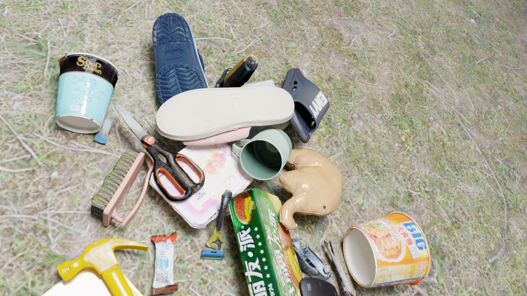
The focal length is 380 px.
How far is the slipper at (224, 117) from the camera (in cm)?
74.1
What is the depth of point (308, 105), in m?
0.828
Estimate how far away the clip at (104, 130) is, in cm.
72.6
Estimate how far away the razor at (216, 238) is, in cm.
67.4
